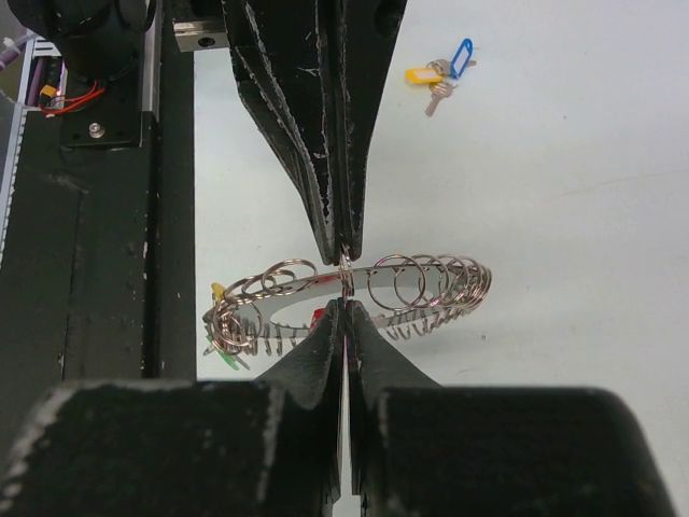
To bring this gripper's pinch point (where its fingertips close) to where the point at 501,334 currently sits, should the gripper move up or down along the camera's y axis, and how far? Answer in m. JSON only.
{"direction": "down", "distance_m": 0.049}

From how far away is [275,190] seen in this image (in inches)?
15.97

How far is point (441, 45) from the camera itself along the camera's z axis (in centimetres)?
48.9

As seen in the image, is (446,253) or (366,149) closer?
(366,149)

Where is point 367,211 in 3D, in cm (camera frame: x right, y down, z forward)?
(1.7, -4.7, 40.6)

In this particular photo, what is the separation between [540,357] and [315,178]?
1.040 ft

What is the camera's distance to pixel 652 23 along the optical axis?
529 mm

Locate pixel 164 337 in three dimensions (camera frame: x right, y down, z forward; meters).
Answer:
(-0.157, 0.065, 0.355)

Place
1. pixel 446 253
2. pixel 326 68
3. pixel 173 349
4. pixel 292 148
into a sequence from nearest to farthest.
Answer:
pixel 326 68
pixel 292 148
pixel 173 349
pixel 446 253

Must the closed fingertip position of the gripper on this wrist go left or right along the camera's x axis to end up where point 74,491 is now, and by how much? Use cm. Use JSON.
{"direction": "left", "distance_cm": 1.8}

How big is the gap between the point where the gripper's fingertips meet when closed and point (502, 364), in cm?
26.5

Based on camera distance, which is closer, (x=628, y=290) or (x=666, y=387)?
(x=666, y=387)

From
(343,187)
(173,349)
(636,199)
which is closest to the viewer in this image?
(343,187)

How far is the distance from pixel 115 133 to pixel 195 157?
0.260 ft

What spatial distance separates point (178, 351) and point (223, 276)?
0.073 meters

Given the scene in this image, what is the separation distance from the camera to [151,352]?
0.349 m

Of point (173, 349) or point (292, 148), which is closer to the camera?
point (292, 148)

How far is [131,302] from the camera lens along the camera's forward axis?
0.356 meters

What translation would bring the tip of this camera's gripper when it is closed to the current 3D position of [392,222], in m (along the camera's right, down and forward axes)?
(0.042, -0.053, 0.255)

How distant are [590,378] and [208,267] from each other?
1.159 feet

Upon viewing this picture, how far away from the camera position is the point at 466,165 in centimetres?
43.6

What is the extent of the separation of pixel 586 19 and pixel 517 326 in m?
0.416

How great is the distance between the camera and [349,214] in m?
0.148

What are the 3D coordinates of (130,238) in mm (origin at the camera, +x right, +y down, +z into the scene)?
(-196, -20, 375)

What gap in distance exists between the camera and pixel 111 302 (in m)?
0.354

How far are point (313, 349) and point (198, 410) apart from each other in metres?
0.065

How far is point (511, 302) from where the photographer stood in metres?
0.387
